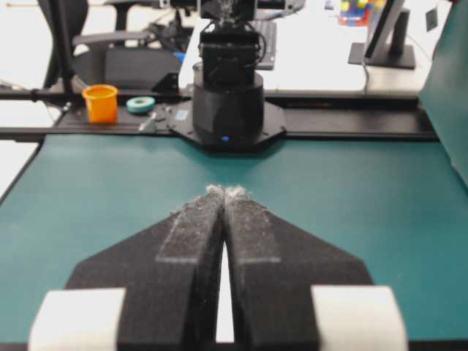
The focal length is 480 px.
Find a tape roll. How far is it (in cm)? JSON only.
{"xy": [140, 104], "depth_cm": 92.2}
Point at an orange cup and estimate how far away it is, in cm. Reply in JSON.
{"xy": [101, 103], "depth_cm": 87.0}
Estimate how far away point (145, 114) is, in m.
0.922
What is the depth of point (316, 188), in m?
0.698
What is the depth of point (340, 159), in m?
0.777
